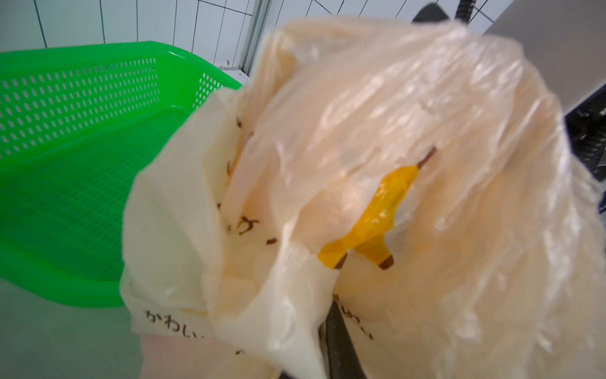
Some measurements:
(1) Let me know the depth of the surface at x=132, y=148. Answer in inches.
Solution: Approx. 12.5 in
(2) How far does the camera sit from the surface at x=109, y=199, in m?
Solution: Approx. 0.262 m
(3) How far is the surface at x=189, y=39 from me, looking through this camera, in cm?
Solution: Approx. 51.3 cm
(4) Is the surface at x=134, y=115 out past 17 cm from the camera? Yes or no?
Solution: Yes
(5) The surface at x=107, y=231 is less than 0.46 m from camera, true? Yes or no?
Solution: Yes
